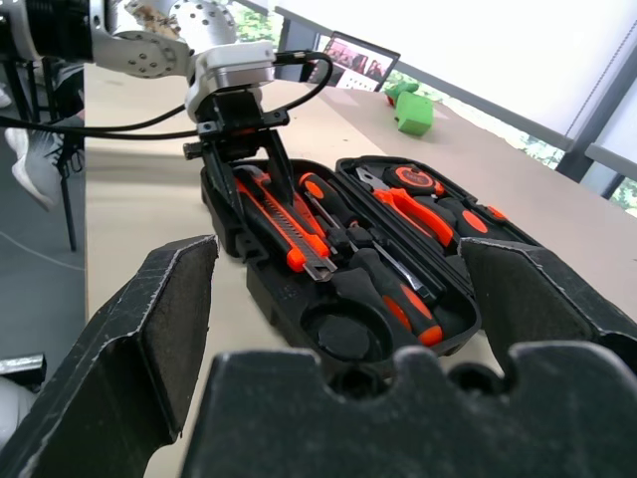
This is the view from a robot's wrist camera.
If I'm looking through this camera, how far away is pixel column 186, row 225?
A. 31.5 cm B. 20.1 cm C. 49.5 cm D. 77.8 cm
A

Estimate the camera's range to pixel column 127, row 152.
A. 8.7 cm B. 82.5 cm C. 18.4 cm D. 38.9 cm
D

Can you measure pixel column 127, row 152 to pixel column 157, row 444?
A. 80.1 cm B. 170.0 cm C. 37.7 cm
C

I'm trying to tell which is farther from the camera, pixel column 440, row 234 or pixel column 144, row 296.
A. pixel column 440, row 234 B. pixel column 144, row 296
A

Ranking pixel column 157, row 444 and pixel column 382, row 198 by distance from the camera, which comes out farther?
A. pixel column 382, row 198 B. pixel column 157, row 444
A

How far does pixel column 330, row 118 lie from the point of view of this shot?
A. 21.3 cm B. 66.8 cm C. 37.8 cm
B

